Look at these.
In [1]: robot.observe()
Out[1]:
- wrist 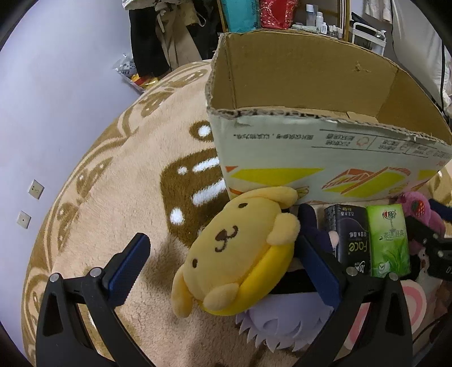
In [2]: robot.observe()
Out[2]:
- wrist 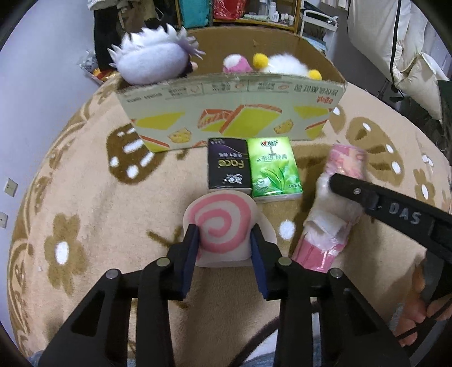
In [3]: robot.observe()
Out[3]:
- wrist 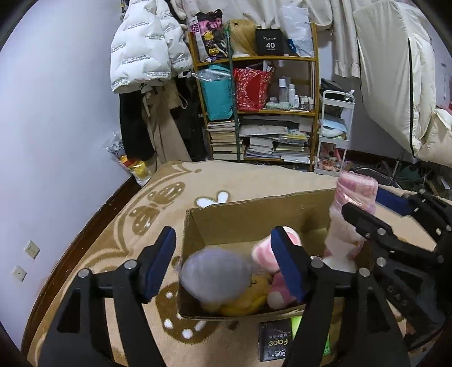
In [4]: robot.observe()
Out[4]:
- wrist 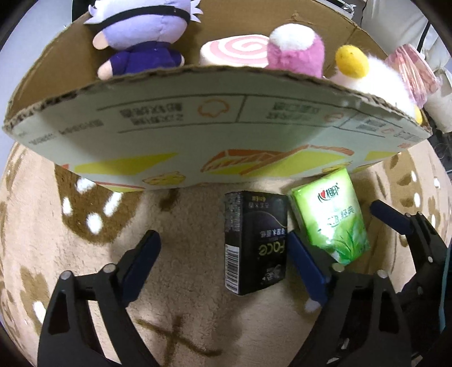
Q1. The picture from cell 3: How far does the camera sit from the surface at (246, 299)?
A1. It's 16.8 centimetres away.

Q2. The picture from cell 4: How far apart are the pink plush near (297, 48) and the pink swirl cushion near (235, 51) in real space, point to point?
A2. Roughly 7.6 centimetres.

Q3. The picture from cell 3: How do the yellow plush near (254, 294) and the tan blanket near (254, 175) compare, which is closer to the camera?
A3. The yellow plush is closer to the camera.

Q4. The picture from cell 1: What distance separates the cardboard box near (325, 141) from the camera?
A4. I'd estimate 6.8 centimetres.

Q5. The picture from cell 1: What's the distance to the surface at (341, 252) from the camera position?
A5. Somewhere near 10.4 centimetres.

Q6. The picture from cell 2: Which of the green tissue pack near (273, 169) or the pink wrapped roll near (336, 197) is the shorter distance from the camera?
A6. The nearer one is the pink wrapped roll.

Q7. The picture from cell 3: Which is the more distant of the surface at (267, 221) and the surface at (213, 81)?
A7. It would be the surface at (213, 81).

